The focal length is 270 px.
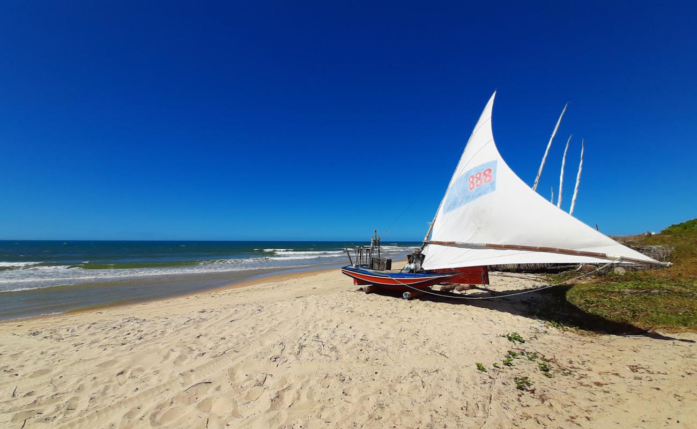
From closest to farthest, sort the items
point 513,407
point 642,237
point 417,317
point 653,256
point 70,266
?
1. point 513,407
2. point 417,317
3. point 653,256
4. point 642,237
5. point 70,266

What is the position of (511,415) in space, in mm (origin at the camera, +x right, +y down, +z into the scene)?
(2151, 2653, 3584)

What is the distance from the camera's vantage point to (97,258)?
3441 centimetres

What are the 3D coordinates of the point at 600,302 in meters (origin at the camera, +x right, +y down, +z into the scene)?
(7.69, 2.67, 8.30)

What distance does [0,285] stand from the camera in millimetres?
15969

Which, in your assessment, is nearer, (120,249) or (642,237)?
(642,237)

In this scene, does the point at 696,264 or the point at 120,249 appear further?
the point at 120,249

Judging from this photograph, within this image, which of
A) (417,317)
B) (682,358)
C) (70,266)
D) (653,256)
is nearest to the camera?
(682,358)

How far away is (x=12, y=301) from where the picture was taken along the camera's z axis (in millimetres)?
12336

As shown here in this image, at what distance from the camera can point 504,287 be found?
1129cm

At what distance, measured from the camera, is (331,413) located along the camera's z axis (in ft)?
11.8

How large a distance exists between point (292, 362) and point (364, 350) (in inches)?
56.4

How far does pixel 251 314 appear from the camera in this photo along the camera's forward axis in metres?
7.70

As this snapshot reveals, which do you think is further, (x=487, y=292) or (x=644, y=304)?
(x=487, y=292)

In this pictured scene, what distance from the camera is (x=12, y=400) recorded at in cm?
382

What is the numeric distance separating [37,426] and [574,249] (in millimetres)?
9526

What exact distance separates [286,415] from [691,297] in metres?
11.7

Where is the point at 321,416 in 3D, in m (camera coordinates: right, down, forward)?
(-0.35, 2.63, 3.55)

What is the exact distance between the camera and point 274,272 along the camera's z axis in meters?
24.7

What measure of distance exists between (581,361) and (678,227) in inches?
1112

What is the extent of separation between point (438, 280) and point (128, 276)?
22.3 meters

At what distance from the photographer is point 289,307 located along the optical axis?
28.2 feet

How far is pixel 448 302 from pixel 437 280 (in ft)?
2.67
